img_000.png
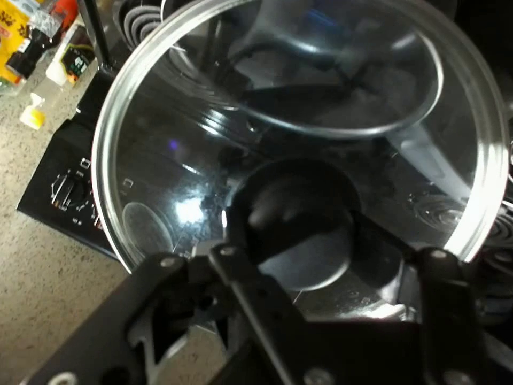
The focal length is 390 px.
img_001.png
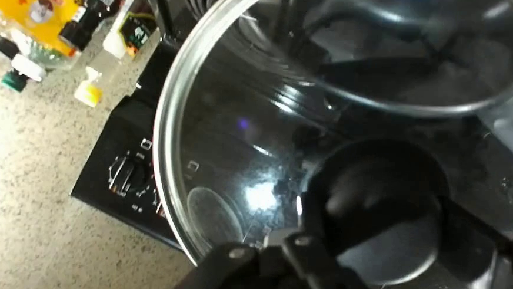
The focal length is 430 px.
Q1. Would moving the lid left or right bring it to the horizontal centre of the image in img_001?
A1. Right

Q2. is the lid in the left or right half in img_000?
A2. Left

